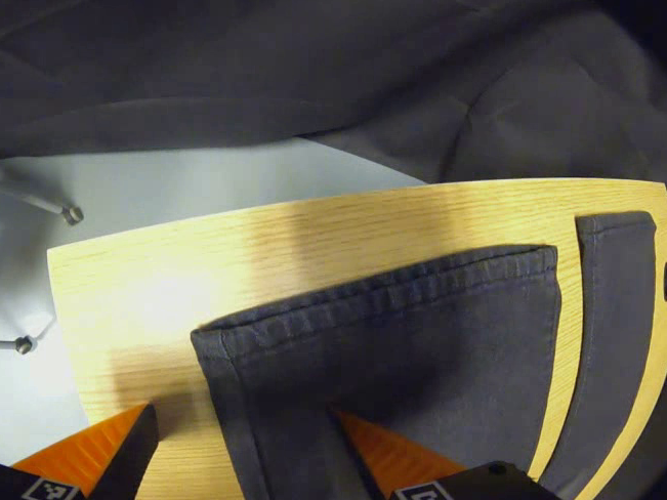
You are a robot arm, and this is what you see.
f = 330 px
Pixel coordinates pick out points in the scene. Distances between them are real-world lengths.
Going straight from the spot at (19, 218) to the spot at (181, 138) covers 27.8 inches.
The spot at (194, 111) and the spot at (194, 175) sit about 12.2 inches from each other.
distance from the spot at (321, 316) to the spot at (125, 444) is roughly 3.8 inches
